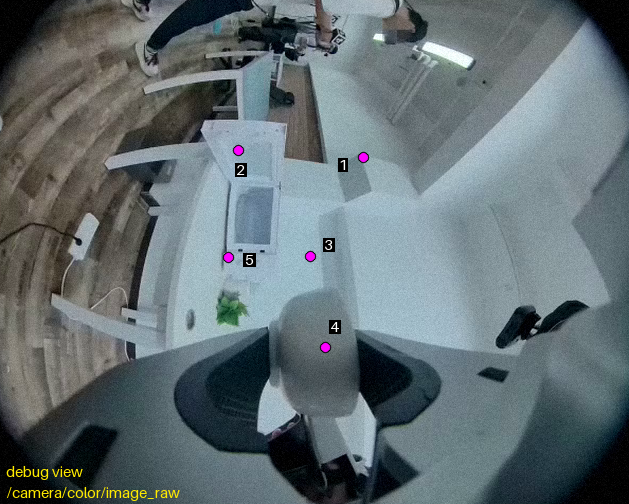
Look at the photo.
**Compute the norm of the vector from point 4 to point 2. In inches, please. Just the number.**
22.4

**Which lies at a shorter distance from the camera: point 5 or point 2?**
point 2

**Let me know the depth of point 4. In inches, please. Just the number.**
2.8

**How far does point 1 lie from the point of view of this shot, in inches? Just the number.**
42.5

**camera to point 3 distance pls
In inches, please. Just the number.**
41.8

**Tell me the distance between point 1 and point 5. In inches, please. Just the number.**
44.7

